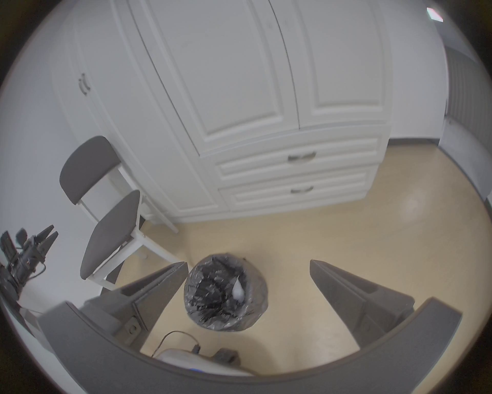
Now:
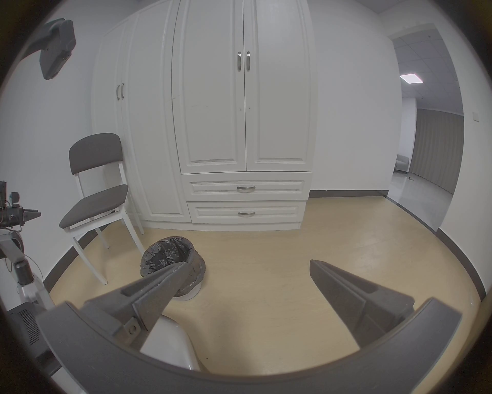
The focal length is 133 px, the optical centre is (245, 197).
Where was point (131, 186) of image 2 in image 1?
[144, 185]
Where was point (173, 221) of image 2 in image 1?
[207, 212]
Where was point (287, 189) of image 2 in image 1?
[359, 150]
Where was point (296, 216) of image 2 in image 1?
[365, 184]
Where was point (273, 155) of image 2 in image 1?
[338, 99]
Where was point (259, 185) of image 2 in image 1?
[319, 149]
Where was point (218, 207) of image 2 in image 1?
[263, 187]
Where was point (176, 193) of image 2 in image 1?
[200, 181]
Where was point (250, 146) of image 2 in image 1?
[302, 87]
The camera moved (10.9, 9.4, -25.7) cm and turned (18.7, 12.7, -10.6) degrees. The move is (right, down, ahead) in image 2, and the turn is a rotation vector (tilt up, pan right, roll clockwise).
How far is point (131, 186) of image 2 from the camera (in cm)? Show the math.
Match in image 1: (144, 185)
Lens distortion: too large to triangulate
Depth by eye ≈ 79.3 cm
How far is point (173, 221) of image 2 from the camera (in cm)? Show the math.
Match in image 1: (207, 212)
Lens distortion: too large to triangulate
Depth by eye ≈ 91.8 cm
